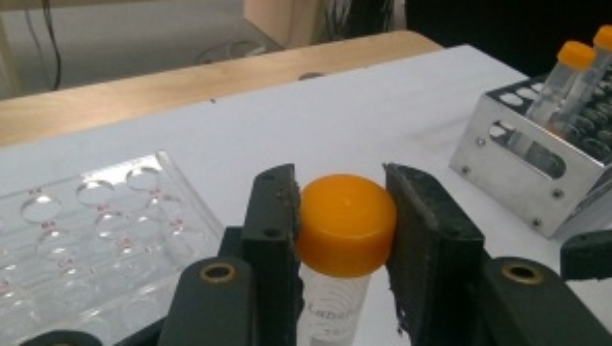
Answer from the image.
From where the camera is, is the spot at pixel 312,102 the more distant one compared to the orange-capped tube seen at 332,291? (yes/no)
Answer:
yes
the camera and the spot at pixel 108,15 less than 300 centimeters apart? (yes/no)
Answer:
yes
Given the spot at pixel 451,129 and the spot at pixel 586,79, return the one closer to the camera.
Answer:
spot at pixel 586,79
